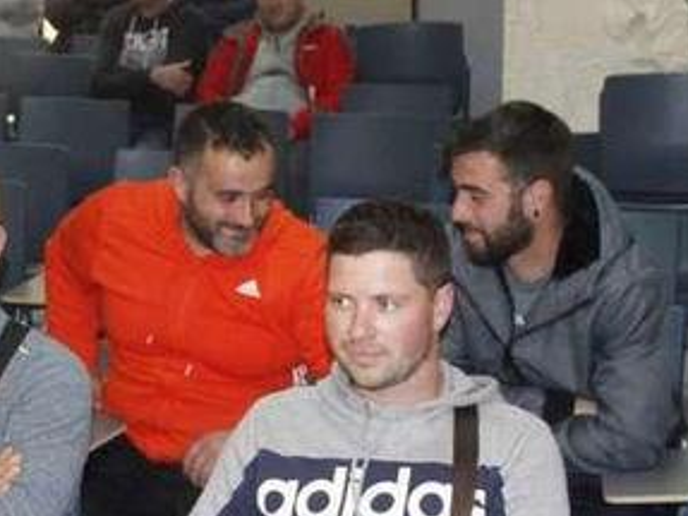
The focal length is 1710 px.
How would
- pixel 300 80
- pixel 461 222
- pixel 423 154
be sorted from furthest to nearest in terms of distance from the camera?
pixel 300 80, pixel 423 154, pixel 461 222

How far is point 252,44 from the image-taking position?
7001 mm

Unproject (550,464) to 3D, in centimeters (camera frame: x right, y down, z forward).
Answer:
(29, 29, 246)

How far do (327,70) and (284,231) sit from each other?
3492 mm

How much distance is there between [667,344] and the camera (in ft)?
10.6

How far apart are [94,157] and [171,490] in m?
2.92

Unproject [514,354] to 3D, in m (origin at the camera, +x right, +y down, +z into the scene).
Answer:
(0.32, 0.18, 3.31)

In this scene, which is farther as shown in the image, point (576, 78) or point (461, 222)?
point (576, 78)

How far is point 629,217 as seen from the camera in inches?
175

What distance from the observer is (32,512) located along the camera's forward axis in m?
2.51

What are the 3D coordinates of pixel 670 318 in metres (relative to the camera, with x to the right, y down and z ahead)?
(0.60, 0.11, 3.26)

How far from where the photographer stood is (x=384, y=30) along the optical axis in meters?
7.45

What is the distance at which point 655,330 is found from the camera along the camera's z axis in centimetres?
322

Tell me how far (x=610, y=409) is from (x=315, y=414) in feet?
2.53

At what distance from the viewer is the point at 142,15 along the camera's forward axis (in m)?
7.54

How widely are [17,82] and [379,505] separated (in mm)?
5420

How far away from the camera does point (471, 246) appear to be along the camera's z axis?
3.29 meters

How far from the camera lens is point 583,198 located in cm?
332

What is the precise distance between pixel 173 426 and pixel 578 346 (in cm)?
80

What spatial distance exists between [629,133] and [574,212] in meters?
2.38

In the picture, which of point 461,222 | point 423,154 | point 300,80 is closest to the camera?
point 461,222
